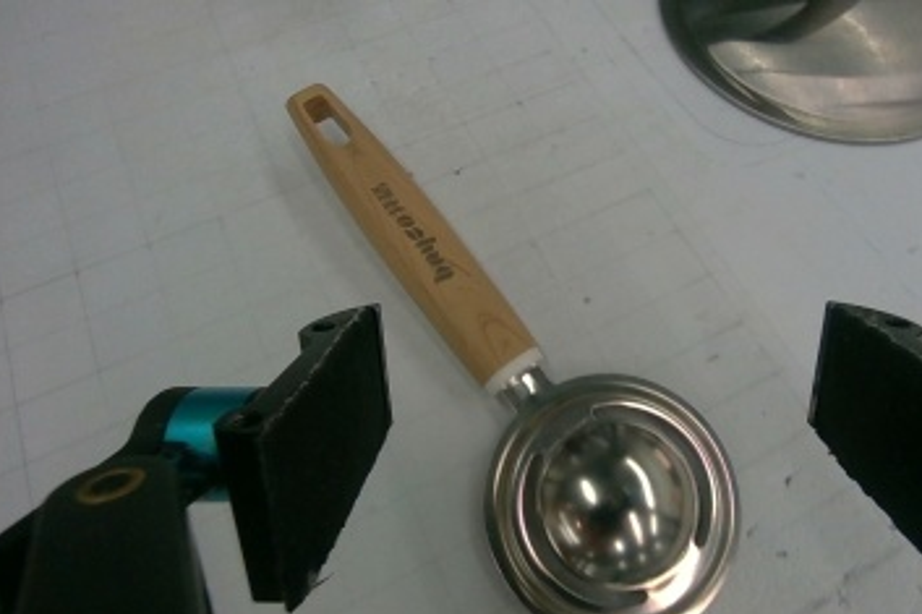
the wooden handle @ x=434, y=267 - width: 2 centimeters.
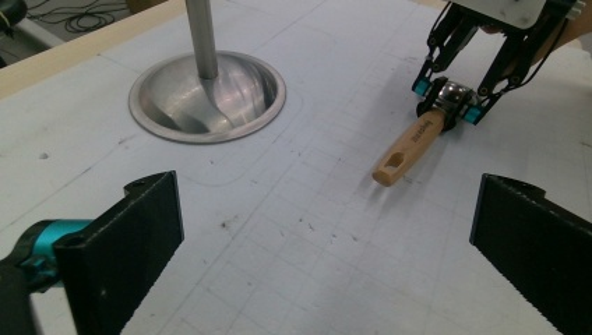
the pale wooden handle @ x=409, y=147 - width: 2 centimeters.
